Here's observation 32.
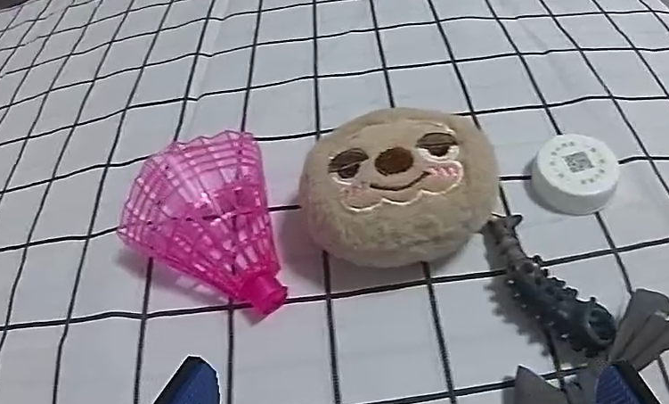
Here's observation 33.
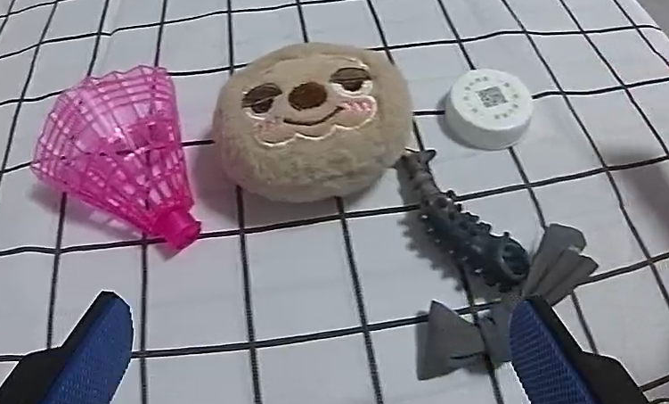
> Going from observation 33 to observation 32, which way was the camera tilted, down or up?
Up
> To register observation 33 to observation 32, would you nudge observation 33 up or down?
Down
